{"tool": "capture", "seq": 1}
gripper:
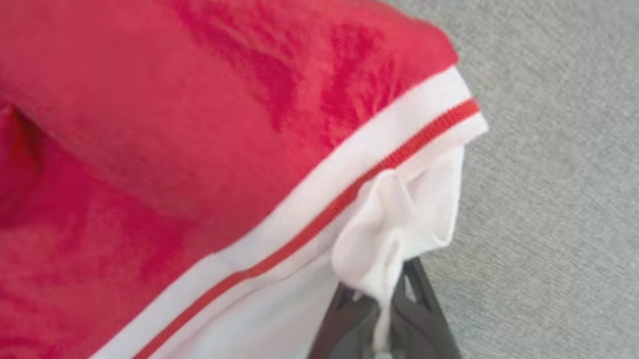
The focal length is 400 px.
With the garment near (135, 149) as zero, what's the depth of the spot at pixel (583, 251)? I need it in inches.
The spot at pixel (583, 251) is 1.5 in farther back.
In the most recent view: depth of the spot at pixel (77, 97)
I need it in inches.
It's 4.3 in away.
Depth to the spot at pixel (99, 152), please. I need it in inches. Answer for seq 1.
I'd estimate 4.5 in.
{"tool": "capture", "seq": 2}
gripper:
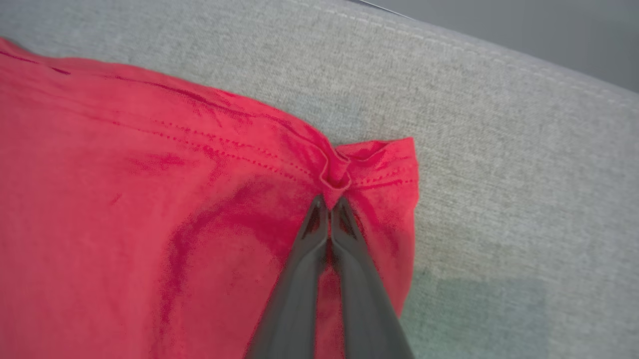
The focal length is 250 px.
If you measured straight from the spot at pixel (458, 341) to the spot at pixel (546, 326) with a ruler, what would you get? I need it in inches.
Looks like 1.4 in.
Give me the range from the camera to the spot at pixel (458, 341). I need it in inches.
3.5 in, roughly.
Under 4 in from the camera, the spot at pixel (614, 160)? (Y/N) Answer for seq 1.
N
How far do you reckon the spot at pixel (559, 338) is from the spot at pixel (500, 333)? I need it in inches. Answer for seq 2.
approx 0.9 in
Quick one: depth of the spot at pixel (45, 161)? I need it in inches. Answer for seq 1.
4.9 in.
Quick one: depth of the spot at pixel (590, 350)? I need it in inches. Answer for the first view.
Close to 6.3 in.
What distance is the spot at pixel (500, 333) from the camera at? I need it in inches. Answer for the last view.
I'd estimate 3.5 in.
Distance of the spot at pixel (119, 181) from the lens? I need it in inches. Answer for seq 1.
Roughly 4.6 in from the viewpoint.
